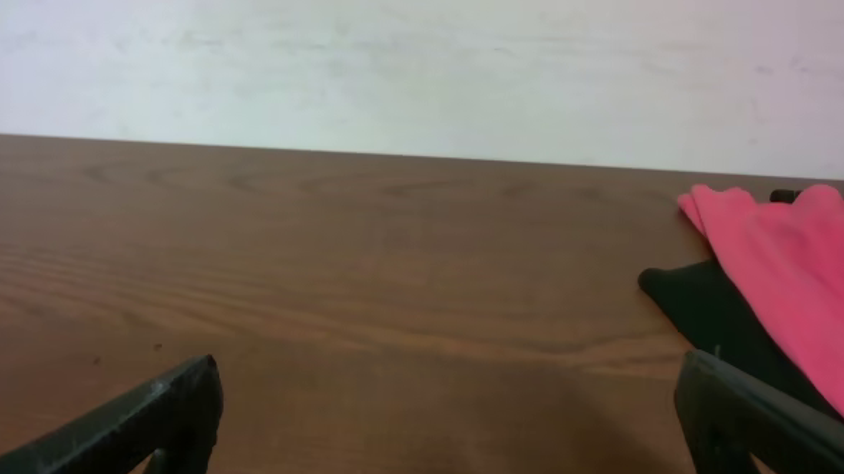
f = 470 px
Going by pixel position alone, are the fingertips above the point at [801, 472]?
yes
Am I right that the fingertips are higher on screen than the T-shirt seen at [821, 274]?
no
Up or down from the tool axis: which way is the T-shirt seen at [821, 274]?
down
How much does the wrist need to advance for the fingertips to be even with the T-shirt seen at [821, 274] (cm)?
24.8
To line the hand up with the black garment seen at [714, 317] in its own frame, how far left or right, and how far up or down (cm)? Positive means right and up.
(+20.3, -14.0)
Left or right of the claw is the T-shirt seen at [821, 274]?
right
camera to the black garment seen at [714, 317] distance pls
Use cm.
35.0
